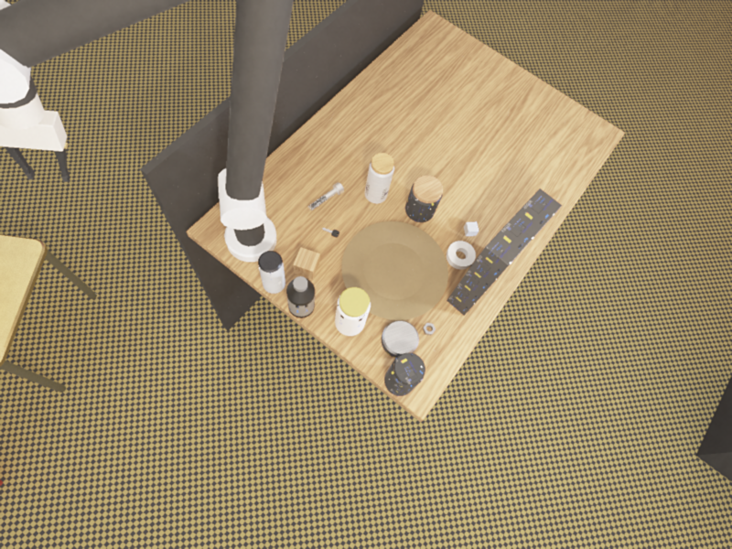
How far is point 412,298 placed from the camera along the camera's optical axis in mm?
1234

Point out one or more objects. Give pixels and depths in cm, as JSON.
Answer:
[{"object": "bolt", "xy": [327, 196], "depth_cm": 130.3}, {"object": "jar", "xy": [351, 311], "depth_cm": 105.7}, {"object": "box", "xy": [503, 250], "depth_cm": 96.9}]

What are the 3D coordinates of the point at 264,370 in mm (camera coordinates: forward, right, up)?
(2036, -406, -384)

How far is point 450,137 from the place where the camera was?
144.6 centimetres

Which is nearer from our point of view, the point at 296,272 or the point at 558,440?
the point at 296,272

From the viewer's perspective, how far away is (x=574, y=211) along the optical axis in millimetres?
2486

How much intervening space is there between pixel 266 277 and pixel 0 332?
3.296ft

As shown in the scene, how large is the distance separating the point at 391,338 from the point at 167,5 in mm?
778

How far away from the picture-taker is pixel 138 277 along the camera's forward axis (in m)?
2.13

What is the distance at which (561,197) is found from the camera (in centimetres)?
140.4

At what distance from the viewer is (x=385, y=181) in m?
1.24

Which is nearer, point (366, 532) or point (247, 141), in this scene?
point (247, 141)

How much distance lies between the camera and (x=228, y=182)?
0.99m

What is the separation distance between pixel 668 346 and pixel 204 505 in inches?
80.31

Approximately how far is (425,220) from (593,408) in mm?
1325

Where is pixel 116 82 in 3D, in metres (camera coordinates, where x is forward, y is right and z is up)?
(2.511, -1.235, 0.949)

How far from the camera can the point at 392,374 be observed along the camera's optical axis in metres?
1.04

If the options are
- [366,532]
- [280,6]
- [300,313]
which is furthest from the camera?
[366,532]
